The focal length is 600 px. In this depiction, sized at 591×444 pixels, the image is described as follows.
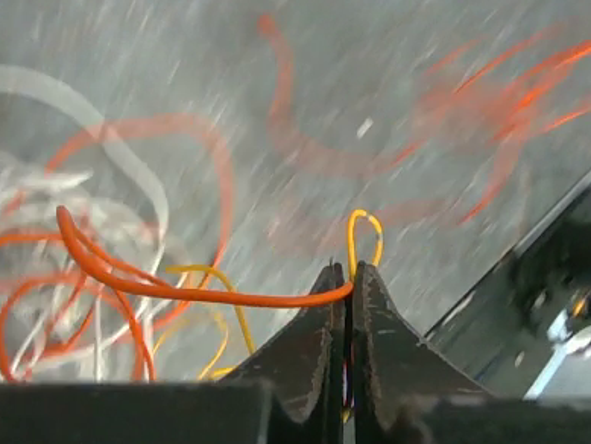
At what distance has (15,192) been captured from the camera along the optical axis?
0.251 metres

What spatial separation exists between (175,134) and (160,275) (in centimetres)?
6.9

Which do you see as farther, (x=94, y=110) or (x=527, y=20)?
(x=527, y=20)

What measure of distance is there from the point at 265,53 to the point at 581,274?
0.357 m

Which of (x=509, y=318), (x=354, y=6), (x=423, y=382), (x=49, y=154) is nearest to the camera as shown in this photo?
(x=423, y=382)

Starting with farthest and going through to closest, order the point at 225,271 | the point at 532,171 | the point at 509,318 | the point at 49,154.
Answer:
the point at 532,171
the point at 509,318
the point at 225,271
the point at 49,154

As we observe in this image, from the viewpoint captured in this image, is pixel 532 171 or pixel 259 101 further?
pixel 532 171

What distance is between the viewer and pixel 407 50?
41.9 centimetres

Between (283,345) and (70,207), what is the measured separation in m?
0.196

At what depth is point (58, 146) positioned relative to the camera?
263 mm

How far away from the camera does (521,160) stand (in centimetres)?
51.6

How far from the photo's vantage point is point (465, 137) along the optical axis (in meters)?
0.461

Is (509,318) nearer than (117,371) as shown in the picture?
No

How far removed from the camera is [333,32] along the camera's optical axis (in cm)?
37.1

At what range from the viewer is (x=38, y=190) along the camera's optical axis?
257mm

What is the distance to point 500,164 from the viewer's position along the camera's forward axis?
494 millimetres

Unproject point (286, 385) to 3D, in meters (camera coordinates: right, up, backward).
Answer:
(-0.001, -0.021, -0.077)

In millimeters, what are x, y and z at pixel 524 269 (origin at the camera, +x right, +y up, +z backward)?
(195, -41, -492)

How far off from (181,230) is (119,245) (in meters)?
0.032

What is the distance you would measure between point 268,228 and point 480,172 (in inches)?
8.67

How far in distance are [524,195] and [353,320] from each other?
455mm

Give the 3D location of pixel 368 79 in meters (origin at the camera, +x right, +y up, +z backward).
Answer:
(0.049, 0.095, -0.391)

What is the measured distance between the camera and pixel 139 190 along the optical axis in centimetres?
28.5
